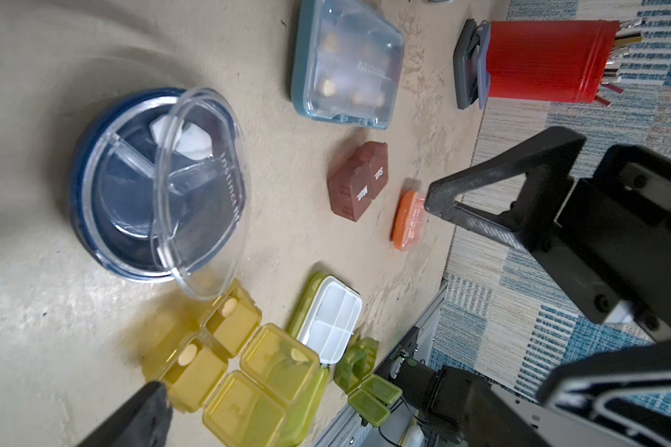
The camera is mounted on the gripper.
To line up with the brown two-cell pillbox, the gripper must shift right.
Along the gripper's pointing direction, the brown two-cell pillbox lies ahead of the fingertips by 6in.
